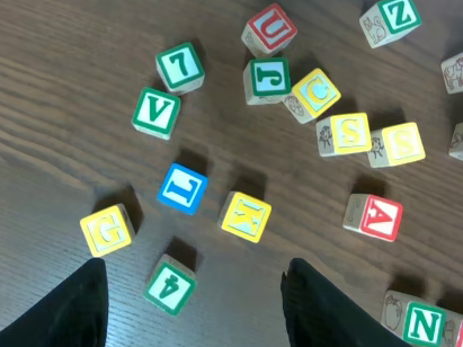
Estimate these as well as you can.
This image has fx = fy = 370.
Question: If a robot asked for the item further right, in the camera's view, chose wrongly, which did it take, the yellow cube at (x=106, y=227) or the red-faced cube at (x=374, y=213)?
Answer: the yellow cube

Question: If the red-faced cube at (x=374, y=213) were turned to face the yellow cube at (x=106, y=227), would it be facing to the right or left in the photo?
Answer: left

